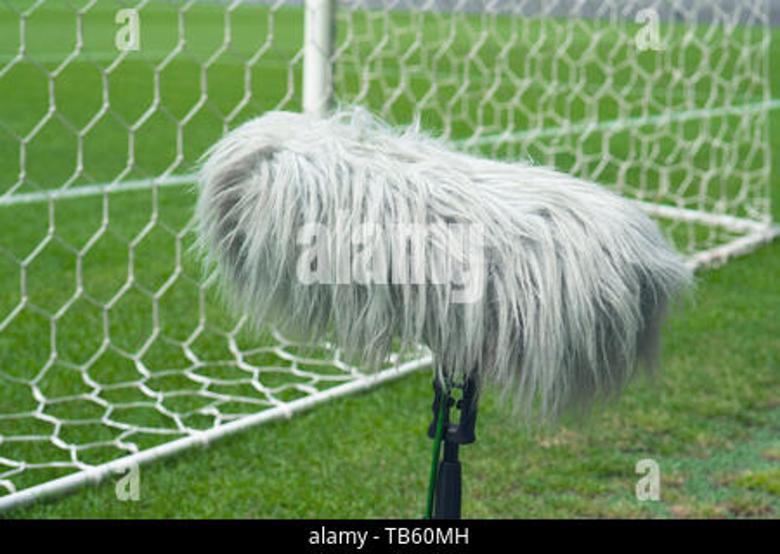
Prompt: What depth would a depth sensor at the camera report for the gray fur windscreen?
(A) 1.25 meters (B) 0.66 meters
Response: A

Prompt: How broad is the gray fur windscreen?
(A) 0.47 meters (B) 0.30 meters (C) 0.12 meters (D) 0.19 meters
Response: D

